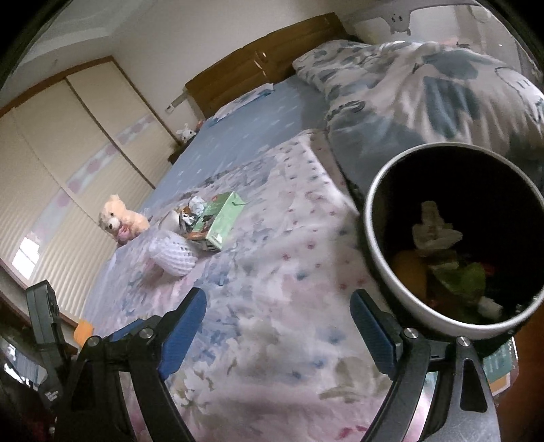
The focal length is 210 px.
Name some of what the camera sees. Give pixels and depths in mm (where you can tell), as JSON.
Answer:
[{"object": "green carton", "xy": [221, 221], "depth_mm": 273}, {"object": "teddy bear", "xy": [121, 219], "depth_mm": 566}, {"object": "rolled blue-patterned duvet", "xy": [424, 91], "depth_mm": 219}, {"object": "crumpled wrapper", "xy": [190, 212], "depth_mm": 277}, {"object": "wardrobe", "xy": [51, 159]}, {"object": "grey bin", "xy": [384, 272], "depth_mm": 130}]

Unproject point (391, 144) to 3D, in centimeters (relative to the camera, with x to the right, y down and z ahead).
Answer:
(15.5, -12.0, 23.4)

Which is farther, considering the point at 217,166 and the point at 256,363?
the point at 217,166

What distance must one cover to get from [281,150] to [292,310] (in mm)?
304

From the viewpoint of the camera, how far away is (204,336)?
0.619ft

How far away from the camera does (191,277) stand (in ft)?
0.87

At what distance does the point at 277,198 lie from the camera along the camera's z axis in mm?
277

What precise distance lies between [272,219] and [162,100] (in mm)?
2649

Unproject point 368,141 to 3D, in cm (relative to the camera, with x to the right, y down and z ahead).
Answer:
(13.0, -13.1, 26.0)

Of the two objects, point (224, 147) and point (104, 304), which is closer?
point (104, 304)

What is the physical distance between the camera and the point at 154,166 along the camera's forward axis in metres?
1.94

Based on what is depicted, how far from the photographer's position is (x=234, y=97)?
1852mm

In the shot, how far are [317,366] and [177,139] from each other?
2852 mm

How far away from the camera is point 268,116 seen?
37.55 inches

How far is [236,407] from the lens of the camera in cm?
12.3

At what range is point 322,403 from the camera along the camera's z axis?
0.337ft

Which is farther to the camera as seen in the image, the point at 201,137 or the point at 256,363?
the point at 201,137

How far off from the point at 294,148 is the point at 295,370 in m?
0.33
